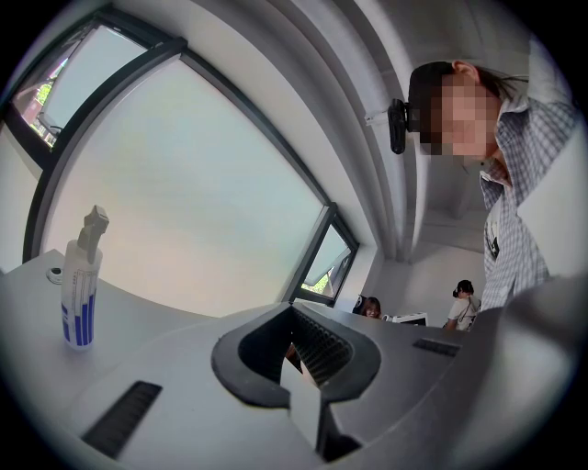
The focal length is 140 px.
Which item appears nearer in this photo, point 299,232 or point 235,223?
point 235,223

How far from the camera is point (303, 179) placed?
1.058 m

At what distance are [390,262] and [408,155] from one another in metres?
2.128

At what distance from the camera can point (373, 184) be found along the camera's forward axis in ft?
3.537

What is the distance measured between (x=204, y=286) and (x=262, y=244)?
0.462m

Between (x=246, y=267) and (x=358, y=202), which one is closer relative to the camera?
(x=246, y=267)

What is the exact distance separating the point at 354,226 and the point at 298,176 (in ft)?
2.808

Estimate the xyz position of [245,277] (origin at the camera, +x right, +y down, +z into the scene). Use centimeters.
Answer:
(-32.5, 30.1, 91.0)

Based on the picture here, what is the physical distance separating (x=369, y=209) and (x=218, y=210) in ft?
4.177

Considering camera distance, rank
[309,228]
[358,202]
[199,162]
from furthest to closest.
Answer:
1. [309,228]
2. [358,202]
3. [199,162]

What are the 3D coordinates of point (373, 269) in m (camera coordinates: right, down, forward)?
(1.149, 0.502, 1.782)

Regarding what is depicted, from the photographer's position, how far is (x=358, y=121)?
2.178ft

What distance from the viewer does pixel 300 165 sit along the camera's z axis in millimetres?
937

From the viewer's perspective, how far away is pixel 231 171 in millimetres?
717

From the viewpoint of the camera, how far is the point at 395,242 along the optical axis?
1744mm

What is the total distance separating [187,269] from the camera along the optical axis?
646mm

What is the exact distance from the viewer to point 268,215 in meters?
0.943

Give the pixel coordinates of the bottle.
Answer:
[82, 284]
